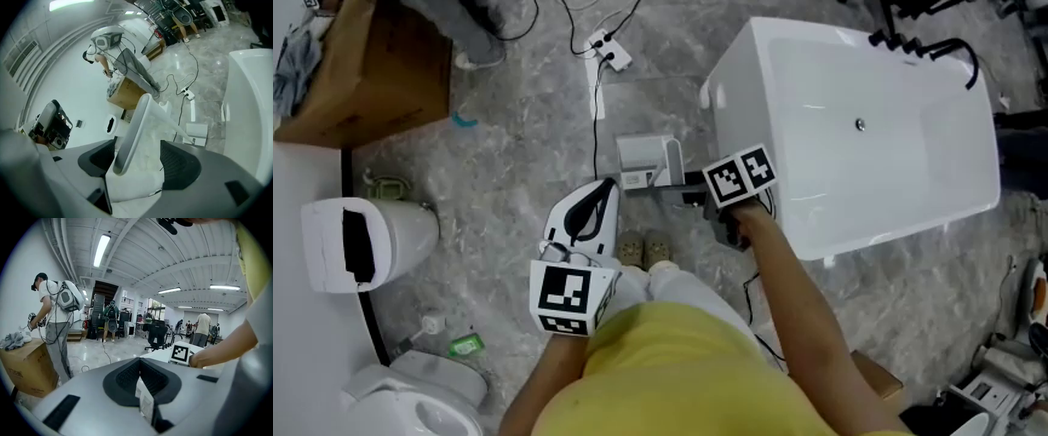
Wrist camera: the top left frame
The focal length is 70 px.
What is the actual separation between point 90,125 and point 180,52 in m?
2.754

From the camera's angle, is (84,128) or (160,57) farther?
(160,57)

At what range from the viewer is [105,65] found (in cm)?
73.1

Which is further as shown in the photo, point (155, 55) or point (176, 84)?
point (155, 55)

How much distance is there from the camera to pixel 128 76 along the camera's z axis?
892mm

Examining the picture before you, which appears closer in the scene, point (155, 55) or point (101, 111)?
point (101, 111)

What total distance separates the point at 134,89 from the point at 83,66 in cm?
155.7

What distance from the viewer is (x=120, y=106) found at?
5.840 ft

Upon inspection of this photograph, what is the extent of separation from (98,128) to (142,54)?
3.439m

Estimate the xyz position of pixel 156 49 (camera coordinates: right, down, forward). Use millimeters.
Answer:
(722, -2179, 1905)

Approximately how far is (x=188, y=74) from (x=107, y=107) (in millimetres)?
1858

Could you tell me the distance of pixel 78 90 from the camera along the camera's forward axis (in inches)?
49.54

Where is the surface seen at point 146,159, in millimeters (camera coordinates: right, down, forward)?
(142, 742, 846)

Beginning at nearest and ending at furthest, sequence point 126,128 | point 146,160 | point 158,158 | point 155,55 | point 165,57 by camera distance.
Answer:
point 158,158 → point 146,160 → point 126,128 → point 165,57 → point 155,55

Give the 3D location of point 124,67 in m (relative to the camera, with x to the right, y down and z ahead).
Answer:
(-0.161, -0.543, 0.776)

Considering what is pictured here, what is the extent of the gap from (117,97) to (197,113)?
1.269 metres

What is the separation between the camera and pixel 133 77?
0.898 meters

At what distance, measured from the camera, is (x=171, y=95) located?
3.169ft

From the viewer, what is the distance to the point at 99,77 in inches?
61.00

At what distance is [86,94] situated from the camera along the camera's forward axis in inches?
53.79

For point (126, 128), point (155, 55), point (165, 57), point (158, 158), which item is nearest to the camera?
point (158, 158)

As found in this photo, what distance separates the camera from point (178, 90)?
2.946 ft

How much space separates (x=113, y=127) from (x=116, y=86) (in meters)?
0.845
